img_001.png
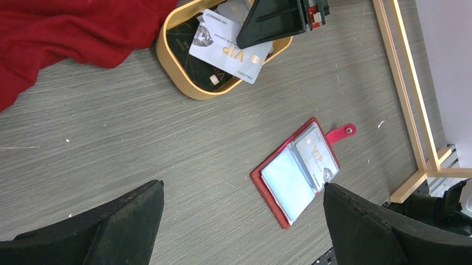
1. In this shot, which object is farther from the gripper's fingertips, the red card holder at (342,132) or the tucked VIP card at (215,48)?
red card holder
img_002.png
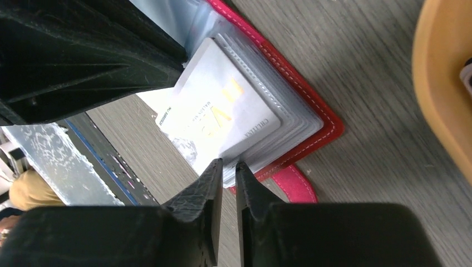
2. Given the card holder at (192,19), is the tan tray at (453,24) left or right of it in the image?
right
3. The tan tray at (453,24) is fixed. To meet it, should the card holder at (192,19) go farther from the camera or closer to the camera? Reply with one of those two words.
closer
